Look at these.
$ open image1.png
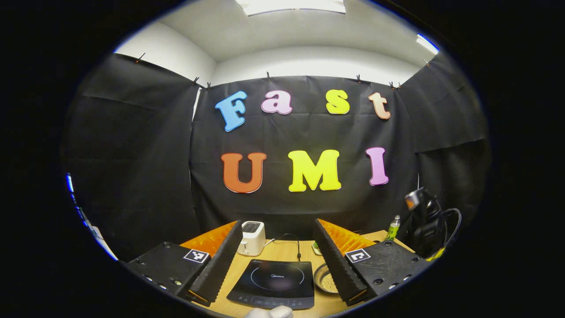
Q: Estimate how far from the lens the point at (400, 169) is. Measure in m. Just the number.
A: 0.823
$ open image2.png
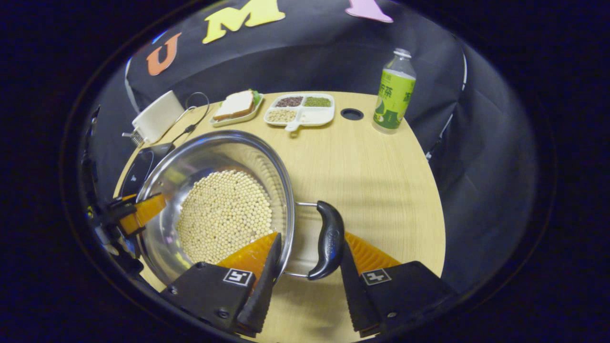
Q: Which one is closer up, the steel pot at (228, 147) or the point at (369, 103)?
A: steel pot at (228, 147)
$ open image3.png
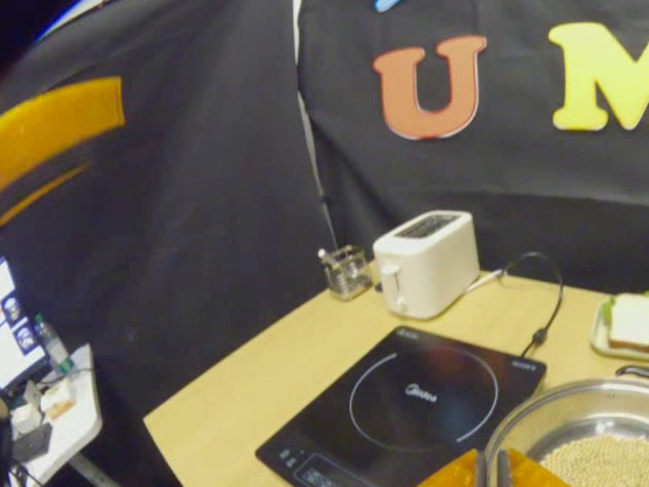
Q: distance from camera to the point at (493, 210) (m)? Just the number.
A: 0.822
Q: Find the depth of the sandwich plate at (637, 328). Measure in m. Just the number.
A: 0.411
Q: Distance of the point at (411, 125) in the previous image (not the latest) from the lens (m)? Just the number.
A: 0.567
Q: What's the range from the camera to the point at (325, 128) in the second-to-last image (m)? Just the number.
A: 0.304
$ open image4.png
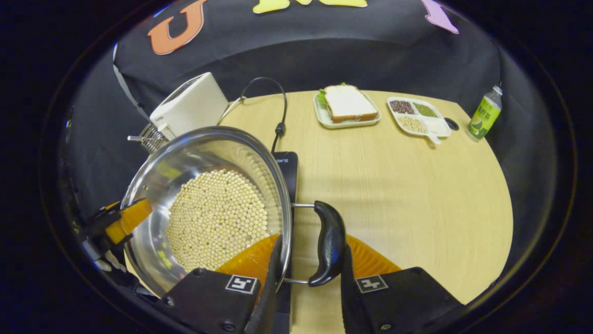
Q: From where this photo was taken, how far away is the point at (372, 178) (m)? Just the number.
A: 0.271
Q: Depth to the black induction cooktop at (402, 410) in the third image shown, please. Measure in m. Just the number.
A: 0.404
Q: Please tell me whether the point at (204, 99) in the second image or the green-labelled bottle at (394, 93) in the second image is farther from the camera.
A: point at (204, 99) in the second image
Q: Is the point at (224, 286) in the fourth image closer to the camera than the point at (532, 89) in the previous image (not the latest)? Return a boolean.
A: true
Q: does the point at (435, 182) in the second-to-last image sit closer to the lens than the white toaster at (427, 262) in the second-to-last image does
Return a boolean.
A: false
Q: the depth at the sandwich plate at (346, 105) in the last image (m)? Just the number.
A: 0.341
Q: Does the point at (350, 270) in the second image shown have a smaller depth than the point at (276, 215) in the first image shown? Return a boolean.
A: true
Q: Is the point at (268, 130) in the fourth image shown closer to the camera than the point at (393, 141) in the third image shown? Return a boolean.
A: true
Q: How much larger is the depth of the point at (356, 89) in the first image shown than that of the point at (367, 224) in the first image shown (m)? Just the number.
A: 0.127
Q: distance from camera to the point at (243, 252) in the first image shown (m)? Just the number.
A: 0.558
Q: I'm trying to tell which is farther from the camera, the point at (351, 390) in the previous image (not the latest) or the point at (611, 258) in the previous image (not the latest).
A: point at (611, 258) in the previous image (not the latest)
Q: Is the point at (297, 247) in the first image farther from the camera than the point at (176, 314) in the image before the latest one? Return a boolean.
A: false
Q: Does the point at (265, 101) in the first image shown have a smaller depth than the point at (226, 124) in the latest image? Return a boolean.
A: false
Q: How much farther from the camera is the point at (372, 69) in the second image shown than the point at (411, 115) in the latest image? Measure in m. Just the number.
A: 0.071
